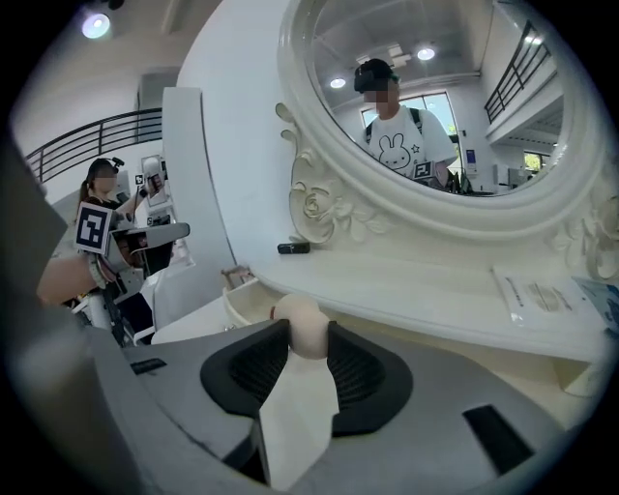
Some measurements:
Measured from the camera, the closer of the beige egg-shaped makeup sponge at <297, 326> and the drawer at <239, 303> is the beige egg-shaped makeup sponge.
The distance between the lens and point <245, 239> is 67.5 centimeters.
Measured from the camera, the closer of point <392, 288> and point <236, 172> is point <392, 288>.
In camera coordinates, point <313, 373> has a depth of 15.4 centimeters.
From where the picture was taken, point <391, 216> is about 19.2 centimeters away.
